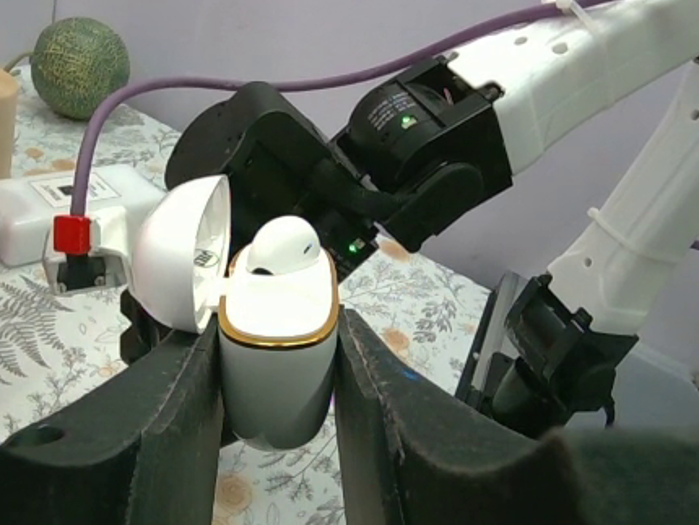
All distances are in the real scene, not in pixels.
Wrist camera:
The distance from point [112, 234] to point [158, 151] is 19.2 in.
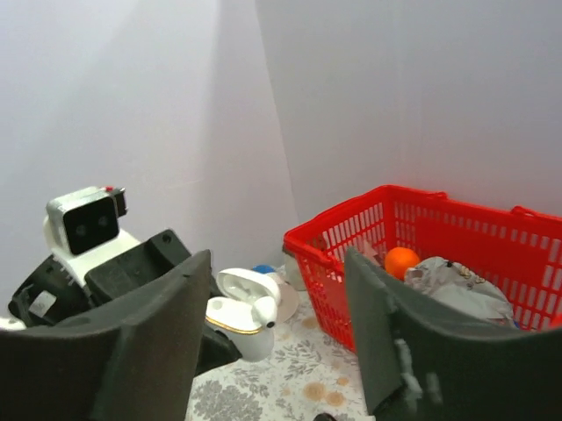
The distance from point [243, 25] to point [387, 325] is 36.9 in.
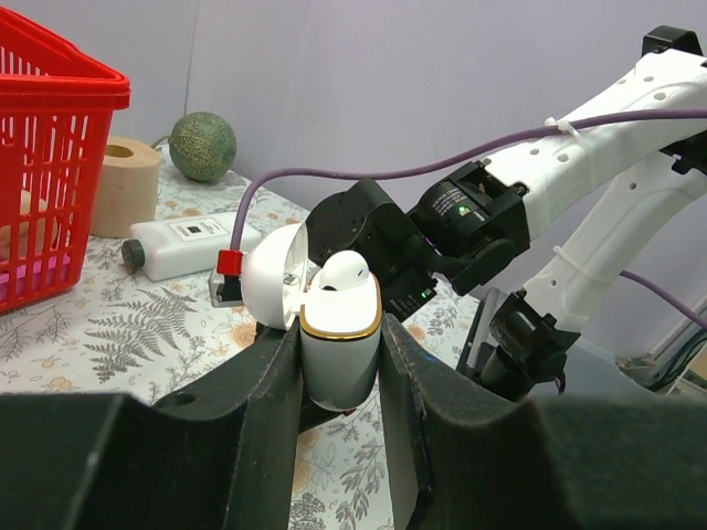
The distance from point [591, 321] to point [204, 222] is 26.6 in.
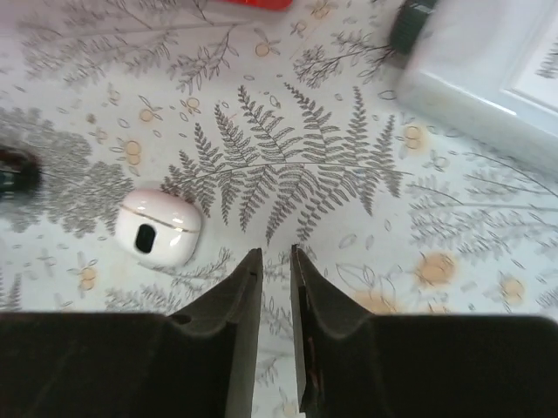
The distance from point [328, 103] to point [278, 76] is 1.4 in.
